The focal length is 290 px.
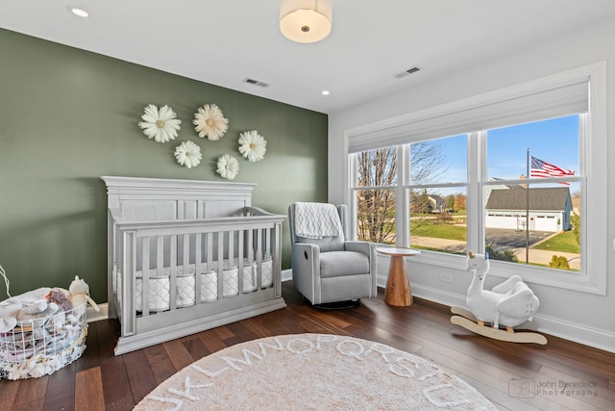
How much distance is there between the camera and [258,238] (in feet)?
9.05

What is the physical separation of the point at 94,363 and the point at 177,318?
55 cm

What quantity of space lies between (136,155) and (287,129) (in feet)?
6.13

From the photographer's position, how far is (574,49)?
2.22m

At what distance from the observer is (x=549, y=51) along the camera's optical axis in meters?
2.33

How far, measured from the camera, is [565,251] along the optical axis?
2.38 metres

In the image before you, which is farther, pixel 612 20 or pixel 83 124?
pixel 83 124

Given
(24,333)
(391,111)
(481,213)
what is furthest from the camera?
(391,111)

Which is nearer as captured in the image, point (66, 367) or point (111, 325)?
point (66, 367)

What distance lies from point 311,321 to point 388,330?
65 cm

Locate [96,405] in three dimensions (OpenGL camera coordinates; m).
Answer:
(-1.09, -1.03, -1.49)

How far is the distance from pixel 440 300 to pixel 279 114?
295 centimetres

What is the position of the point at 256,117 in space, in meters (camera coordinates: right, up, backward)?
(-0.65, 1.10, -3.63)

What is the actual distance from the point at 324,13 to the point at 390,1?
0.77 metres

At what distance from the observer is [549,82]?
2326 millimetres

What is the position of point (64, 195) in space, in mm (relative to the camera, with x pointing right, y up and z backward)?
(-2090, 83, -2492)

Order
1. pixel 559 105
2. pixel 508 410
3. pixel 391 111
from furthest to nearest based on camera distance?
pixel 391 111
pixel 559 105
pixel 508 410

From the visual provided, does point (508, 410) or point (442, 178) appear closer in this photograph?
point (508, 410)

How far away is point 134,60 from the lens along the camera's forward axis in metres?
2.74

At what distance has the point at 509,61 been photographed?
2543mm

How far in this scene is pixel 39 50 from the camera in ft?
7.82

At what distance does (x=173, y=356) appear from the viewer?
1.96 meters

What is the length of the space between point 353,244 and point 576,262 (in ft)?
6.20
